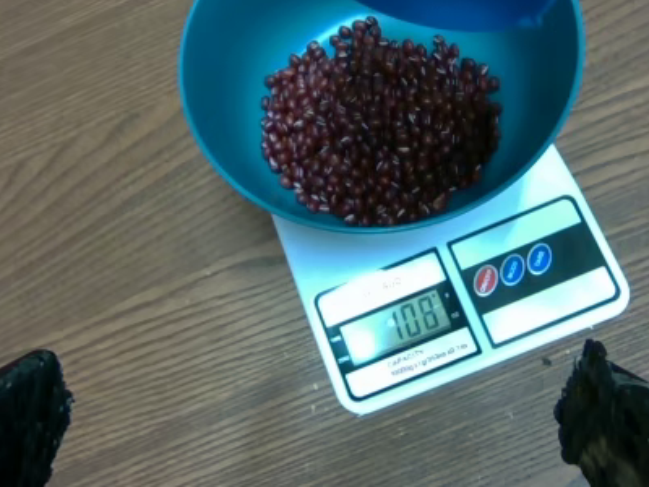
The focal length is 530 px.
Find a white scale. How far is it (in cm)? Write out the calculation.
Location: (437, 299)
Edge pixels: (308, 320), (593, 216)
Span in the image = sqrt((593 - 308)^2 + (320 - 216)^2) = 303 px
True span ≈ 15.3 cm
Distance from the camera = focal length * true span / span in the image = 530 * 15.3 / 303 = 26.8 cm
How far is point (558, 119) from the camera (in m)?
0.197
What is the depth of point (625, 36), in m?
0.313
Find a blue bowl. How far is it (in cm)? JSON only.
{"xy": [270, 7], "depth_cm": 27.5}
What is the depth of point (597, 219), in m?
0.282
